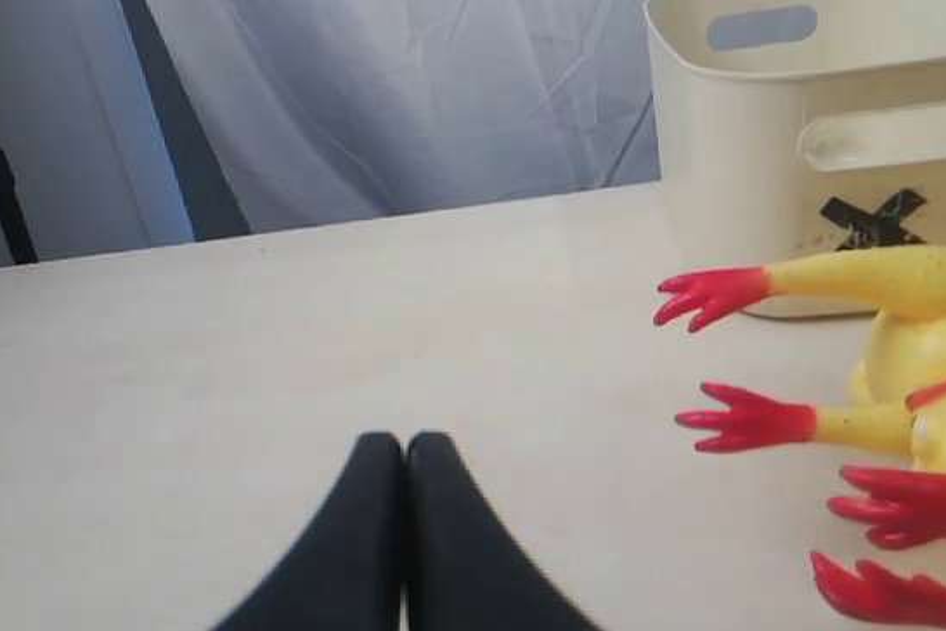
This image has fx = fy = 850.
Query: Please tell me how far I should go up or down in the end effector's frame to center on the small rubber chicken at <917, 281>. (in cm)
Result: 5.3 cm down
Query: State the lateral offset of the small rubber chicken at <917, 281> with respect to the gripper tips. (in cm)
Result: 20.2 cm right
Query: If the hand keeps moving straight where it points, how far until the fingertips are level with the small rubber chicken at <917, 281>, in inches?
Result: about 8.4 in
